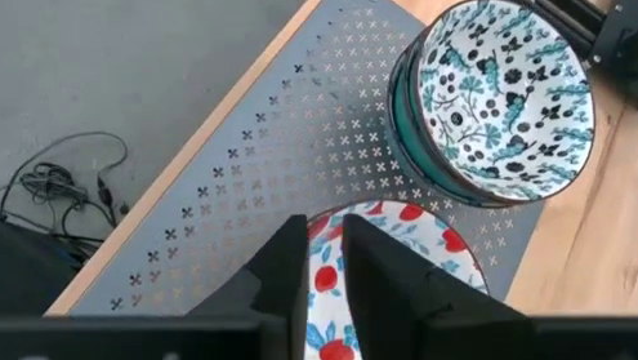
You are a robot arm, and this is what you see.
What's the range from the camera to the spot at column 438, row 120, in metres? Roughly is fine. Roughly 0.28 m.
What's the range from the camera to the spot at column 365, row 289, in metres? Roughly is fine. Roughly 0.09 m.
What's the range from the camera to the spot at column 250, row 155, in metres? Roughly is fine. Roughly 0.27 m.
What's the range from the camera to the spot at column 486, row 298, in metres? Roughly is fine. Roughly 0.07 m.
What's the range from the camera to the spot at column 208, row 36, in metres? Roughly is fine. Roughly 1.34 m.
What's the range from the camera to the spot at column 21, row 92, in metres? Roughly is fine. Roughly 1.13 m.
